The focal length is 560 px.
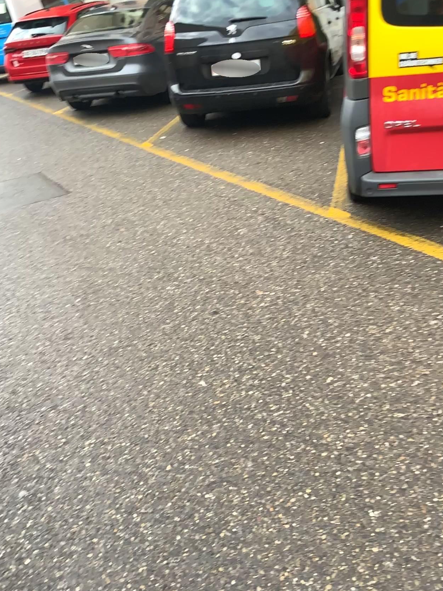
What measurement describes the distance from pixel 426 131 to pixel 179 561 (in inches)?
103

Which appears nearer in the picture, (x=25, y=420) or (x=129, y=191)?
(x=25, y=420)

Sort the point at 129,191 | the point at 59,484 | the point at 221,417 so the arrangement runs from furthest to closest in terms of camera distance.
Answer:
the point at 129,191 → the point at 221,417 → the point at 59,484

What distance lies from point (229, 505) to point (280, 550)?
239 mm

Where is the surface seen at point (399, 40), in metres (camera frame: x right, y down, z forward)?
(0.95, -1.36, 3.00)

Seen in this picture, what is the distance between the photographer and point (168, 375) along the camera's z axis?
8.33 ft

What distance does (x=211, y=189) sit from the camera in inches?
187

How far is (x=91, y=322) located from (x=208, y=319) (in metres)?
0.65

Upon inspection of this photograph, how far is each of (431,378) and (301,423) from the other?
592mm

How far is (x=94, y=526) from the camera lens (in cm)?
187

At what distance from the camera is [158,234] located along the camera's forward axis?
4.02m

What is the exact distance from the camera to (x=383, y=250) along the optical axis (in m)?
3.35

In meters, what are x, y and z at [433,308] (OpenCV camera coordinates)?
(1.04, 0.07, 2.75)

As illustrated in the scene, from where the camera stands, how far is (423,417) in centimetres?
210

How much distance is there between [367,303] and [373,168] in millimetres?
928

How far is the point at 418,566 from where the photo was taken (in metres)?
1.59

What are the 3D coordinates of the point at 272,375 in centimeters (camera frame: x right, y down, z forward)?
(22, 35, 245)

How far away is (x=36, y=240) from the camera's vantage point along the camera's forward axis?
4179mm

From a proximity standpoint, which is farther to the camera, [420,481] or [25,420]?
[25,420]

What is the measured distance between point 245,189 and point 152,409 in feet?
8.80

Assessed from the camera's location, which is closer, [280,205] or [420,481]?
[420,481]

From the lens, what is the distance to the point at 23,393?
2561mm

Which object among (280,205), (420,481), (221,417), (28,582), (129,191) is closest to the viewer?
(28,582)
